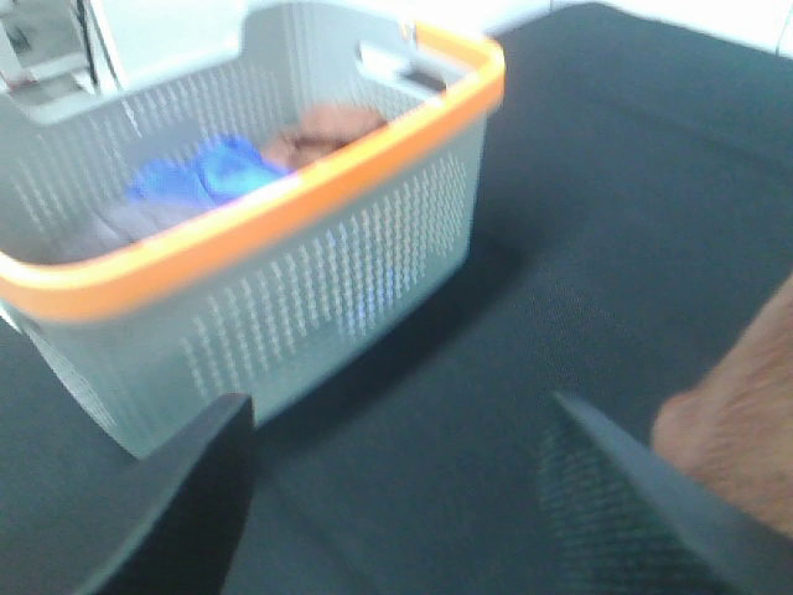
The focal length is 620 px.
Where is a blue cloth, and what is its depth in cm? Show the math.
Pixel: (227, 170)
Endpoints: (140, 199), (260, 156)
Span in pixels = sqrt((260 - 140)^2 + (199 - 156)^2) = 127 px
Physical span ≈ 11.3 cm
Depth = focal length * physical span / span in pixels = 620 * 11.3 / 127 = 55.2 cm
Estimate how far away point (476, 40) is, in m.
0.454
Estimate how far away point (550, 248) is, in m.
0.546
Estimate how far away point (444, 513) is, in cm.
36.2
